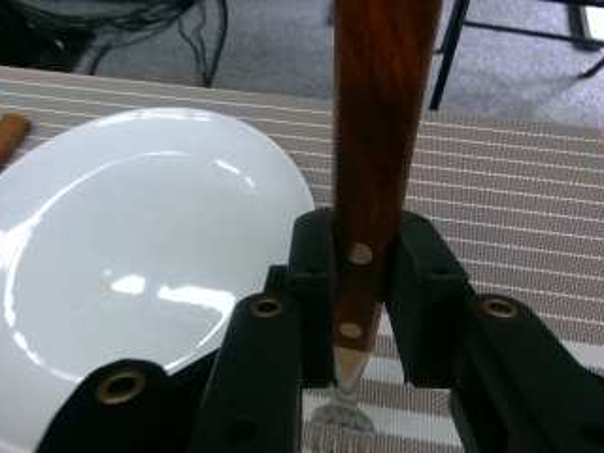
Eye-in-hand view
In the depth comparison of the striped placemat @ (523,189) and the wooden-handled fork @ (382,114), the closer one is the wooden-handled fork.
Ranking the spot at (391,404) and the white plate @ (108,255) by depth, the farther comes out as the white plate @ (108,255).
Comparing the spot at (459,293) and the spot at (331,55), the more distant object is the spot at (331,55).
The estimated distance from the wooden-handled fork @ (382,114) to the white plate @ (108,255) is 8.3 in.
